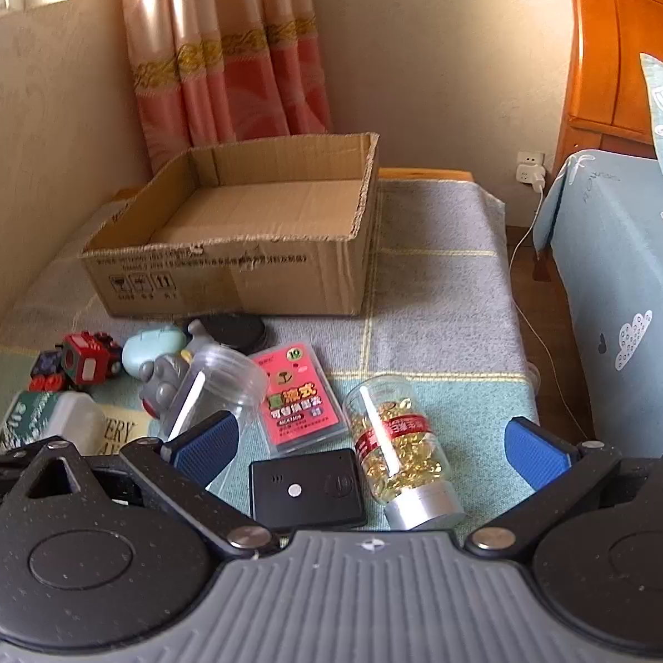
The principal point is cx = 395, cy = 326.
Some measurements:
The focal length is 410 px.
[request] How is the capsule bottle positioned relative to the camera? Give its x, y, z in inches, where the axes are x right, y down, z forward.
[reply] (0.6, 2.8, 8.5)
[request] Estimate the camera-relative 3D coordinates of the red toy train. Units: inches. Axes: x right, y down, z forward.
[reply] (-8.7, 1.1, 10.1)
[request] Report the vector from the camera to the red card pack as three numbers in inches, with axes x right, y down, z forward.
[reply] (-2.0, 2.1, 10.6)
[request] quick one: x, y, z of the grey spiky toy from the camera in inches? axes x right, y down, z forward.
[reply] (-5.6, 1.6, 9.8)
